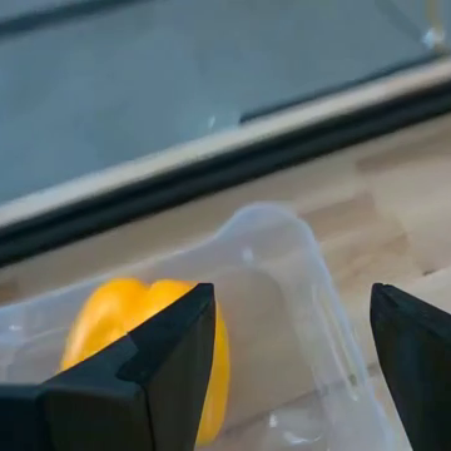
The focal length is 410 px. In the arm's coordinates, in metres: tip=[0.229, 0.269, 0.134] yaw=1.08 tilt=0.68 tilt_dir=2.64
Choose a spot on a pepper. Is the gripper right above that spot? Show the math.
Pepper: at (124, 302)
Going straight down, the gripper lands at: (273, 339)
Gap right in the image ≈ -0.071 m
Gap up in the image ≈ 0.012 m
Image right, in the arm's axes = (cos(yaw), sin(yaw)) = (cos(1.08), sin(1.08)) = (0.471, 0.882)
Image up, in the arm's axes = (-sin(yaw), cos(yaw)) = (-0.882, 0.471)
Move = gap right × image right + gap up × image up = -0.071 × (0.471, 0.882) + 0.012 × (-0.882, 0.471) = (-0.044, -0.057) m
Target = tip + move = (0.229, 0.269) + (-0.044, -0.057) = (0.185, 0.212) m
Length of the move = √((-0.044)² + (-0.057)²) = 0.072 m
Lined up (within 0.02 m)? 0.072 ≥ 0.02, so no
